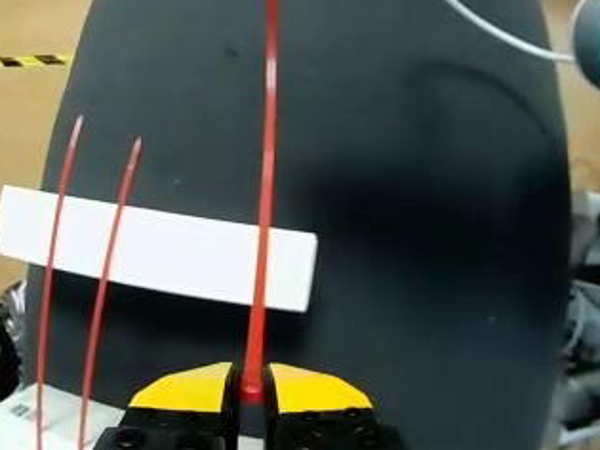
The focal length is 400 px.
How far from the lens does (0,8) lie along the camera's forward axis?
113.5cm

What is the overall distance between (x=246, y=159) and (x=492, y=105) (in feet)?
1.093

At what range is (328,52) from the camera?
1.494 feet

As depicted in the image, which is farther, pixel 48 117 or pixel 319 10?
pixel 48 117

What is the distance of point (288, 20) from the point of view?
1.486 ft

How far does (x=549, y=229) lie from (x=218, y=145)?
44.4cm

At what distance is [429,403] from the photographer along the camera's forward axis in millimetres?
430

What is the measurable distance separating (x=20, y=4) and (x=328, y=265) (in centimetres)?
163.0

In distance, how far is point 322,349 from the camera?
0.419 m

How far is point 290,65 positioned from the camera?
1.466 feet

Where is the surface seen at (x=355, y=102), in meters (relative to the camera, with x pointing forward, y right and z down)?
(0.453, 0.066, -0.142)

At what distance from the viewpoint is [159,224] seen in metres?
0.303

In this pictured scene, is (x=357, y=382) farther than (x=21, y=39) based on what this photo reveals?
No

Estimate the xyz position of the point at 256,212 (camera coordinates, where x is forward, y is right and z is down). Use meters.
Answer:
(0.424, -0.046, -0.013)

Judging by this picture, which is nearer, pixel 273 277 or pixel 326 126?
pixel 273 277

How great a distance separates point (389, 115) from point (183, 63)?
0.818 feet

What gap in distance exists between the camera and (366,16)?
469 millimetres
